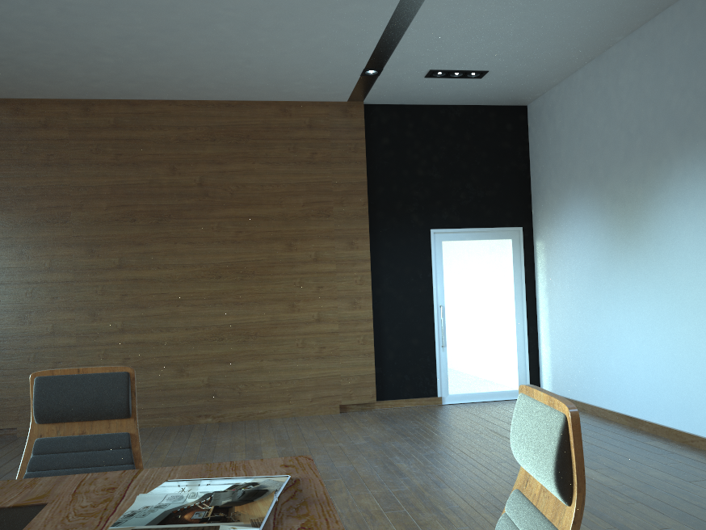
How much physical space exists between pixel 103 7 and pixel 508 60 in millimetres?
3875

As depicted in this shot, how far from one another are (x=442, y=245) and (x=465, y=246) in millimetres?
303

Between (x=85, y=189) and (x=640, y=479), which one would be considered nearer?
(x=640, y=479)

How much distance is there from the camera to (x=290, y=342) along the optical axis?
8388 millimetres

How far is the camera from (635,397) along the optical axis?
6.74 meters

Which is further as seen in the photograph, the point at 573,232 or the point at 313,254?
the point at 313,254

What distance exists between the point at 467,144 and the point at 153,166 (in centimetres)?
379

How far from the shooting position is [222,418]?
8.19m

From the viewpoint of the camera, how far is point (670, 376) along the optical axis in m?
6.16

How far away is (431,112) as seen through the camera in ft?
29.2

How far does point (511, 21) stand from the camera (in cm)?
628

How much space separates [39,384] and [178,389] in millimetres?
5488

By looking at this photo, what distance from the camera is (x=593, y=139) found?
7.43 m

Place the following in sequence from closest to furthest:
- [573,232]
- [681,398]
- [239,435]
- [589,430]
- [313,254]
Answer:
[681,398]
[589,430]
[239,435]
[573,232]
[313,254]

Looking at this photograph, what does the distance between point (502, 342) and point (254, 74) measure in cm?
437

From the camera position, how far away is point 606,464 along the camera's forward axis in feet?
17.7

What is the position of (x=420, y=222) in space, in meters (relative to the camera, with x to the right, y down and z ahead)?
(0.83, -0.52, 8.80)

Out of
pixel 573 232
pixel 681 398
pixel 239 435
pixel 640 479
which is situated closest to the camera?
pixel 640 479

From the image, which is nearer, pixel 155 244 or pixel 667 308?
pixel 667 308

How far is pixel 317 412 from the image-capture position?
27.4 feet

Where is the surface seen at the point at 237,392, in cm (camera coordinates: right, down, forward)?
(-134, 147, 827)

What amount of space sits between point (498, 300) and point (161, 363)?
4136mm

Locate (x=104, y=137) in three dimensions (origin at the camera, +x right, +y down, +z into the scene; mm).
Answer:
(-2791, -1429, 8193)
